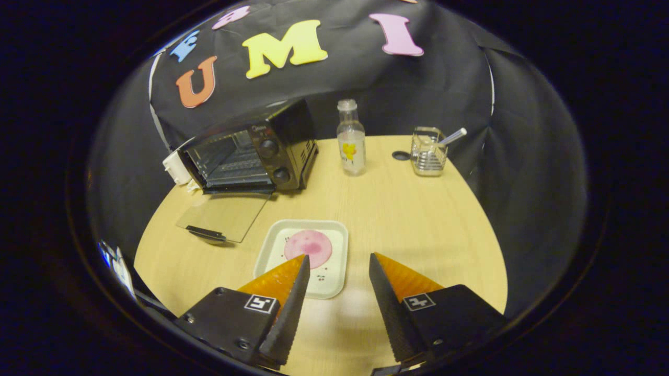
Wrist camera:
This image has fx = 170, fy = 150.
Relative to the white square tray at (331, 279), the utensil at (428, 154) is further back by 11.2 cm.
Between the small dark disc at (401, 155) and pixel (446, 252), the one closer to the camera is pixel (446, 252).
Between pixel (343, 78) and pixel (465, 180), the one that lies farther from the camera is pixel (465, 180).
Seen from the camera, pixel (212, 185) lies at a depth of 40.8 cm.
